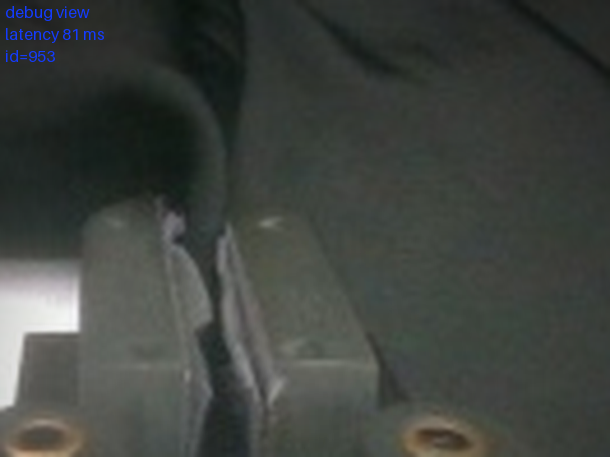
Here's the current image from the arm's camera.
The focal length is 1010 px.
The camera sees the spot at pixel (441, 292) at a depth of 7.2 inches.
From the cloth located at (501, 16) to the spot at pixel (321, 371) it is 5.9 inches.
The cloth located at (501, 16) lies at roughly 8.3 inches from the camera.
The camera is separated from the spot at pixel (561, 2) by 8.5 inches.
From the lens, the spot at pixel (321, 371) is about 3.0 inches away.
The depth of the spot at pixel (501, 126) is 7.9 inches.
